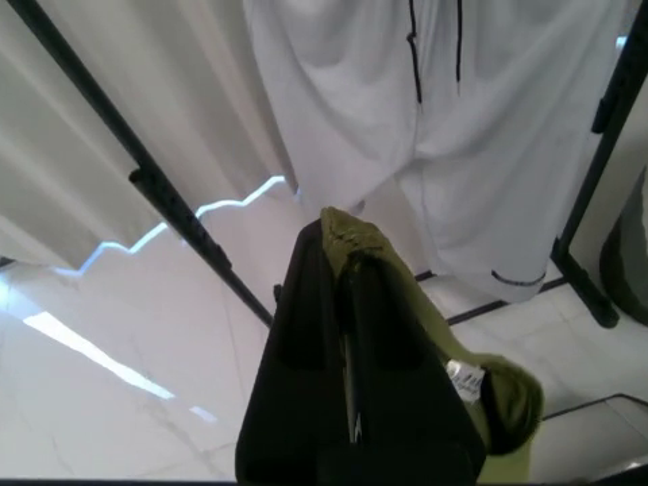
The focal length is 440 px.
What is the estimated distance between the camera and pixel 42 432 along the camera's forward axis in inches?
46.31

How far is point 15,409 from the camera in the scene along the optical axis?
1228mm

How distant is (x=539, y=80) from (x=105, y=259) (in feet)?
4.649

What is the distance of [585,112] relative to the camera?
480 millimetres

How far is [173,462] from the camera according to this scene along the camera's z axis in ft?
3.524

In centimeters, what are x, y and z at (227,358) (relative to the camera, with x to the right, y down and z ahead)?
(-26.8, 31.9, 119.6)

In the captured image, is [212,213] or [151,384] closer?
[151,384]

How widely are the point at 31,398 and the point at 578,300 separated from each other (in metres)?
1.523

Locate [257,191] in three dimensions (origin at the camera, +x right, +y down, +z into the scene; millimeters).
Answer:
(-231, -178, 1499)

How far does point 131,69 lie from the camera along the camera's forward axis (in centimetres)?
106.0

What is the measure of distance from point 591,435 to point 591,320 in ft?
1.342

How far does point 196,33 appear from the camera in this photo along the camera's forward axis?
104.4cm

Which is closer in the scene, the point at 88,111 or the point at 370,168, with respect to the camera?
the point at 370,168

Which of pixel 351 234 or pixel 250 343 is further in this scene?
pixel 250 343

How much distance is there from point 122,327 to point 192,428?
16.15 inches

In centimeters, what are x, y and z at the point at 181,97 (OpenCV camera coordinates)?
(-38.4, -39.1, 115.7)

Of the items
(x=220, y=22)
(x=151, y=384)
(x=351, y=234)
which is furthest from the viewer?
(x=151, y=384)

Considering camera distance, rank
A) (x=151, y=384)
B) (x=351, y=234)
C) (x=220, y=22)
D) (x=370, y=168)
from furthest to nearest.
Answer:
1. (x=151, y=384)
2. (x=220, y=22)
3. (x=370, y=168)
4. (x=351, y=234)

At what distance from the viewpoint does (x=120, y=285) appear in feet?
4.587

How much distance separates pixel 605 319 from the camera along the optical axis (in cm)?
104.3

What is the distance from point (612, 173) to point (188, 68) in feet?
3.882

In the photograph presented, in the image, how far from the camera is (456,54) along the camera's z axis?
0.484m

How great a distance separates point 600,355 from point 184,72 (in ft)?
3.947
